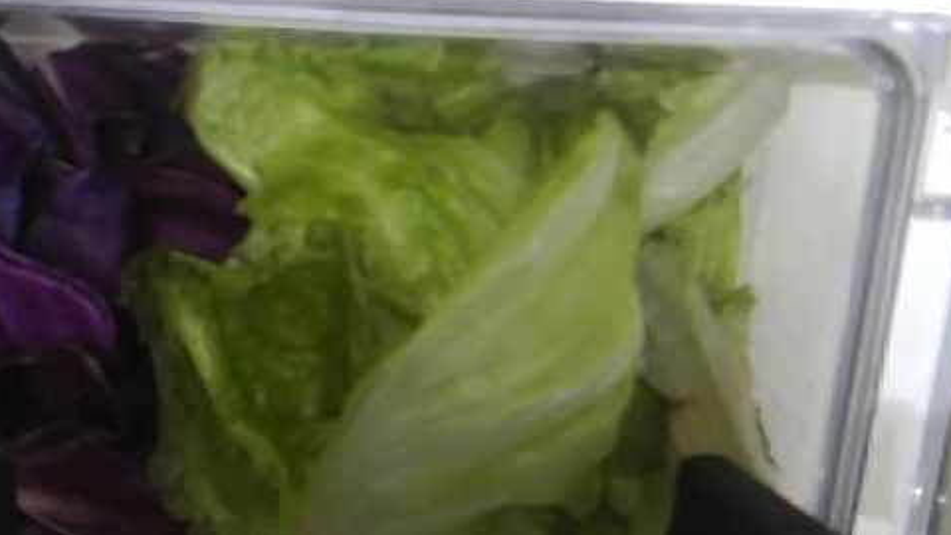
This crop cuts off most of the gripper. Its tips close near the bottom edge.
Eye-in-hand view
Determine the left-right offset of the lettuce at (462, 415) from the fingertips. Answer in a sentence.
The left/right gap between the gripper fingers and the lettuce at (462, 415) measures 1.3 centimetres to the right.
